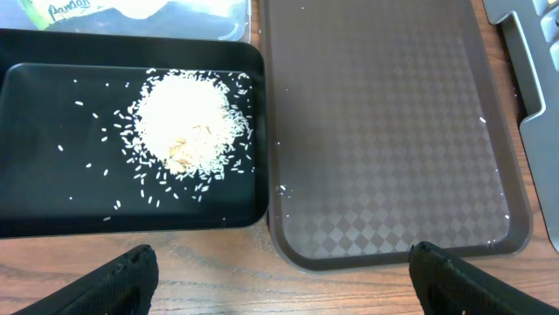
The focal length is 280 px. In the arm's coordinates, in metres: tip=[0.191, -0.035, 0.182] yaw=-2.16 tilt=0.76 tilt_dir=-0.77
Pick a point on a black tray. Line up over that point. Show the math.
Black tray: at (86, 69)
Spot straight below the gripper: (246, 248)
Error right in the image ~ -0.178 m
Error up in the image ~ 0.180 m
Image right, in the arm's axes = (cos(yaw), sin(yaw)) = (cos(-2.16), sin(-2.16)) = (-0.556, -0.831)
Image up, in the arm's axes = (-sin(yaw), cos(yaw)) = (0.831, -0.556)
Move = error right * image right + error up * image up = -0.178 * (-0.556, -0.831) + 0.180 * (0.831, -0.556) = (0.249, 0.048) m
Target = tip + move = (0.191, -0.035) + (0.249, 0.048) = (0.440, 0.013) m
Length of the move = sqrt(0.249**2 + 0.048**2) = 0.254 m
Already lined up (within 0.02 m)? 0.254 >= 0.02, so no
